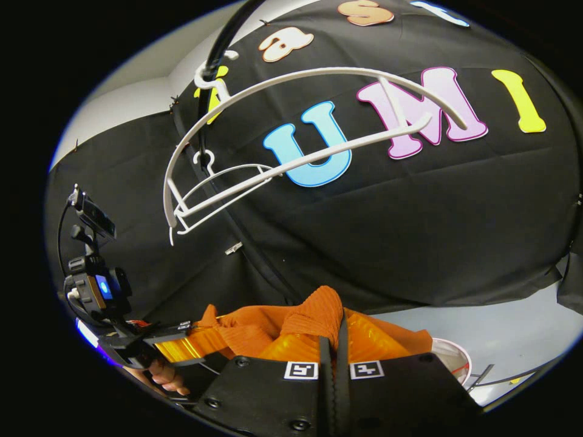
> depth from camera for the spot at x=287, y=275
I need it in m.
That's 1.033m.
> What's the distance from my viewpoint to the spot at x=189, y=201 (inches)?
37.0in.
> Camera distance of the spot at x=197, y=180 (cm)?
It's roughly 91.7cm from the lens.
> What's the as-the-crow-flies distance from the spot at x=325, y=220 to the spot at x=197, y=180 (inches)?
Roughly 27.4in.
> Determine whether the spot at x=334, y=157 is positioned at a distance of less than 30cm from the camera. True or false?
false
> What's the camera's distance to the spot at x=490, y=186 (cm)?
Depth: 36.0cm.
